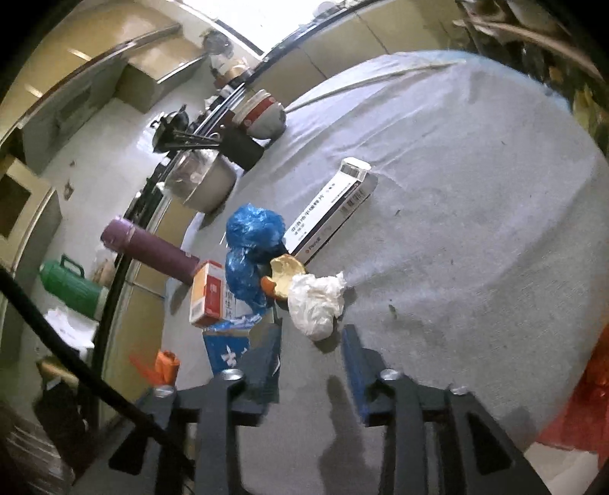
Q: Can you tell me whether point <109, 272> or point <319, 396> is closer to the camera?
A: point <319, 396>
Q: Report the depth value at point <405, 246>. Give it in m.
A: 0.172
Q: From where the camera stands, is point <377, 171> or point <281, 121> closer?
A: point <377, 171>
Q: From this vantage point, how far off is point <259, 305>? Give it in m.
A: 0.231
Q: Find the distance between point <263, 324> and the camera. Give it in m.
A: 0.203
